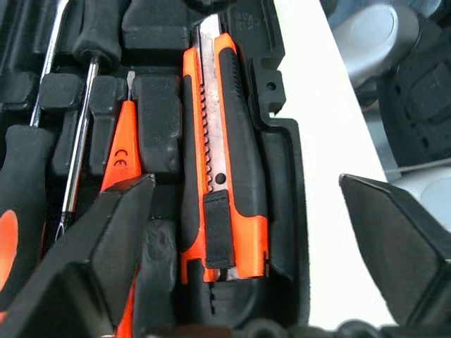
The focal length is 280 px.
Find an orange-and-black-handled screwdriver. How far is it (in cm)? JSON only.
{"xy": [224, 218], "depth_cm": 10.9}
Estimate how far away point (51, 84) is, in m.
0.128
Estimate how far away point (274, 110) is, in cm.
13.5
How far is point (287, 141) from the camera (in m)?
0.127
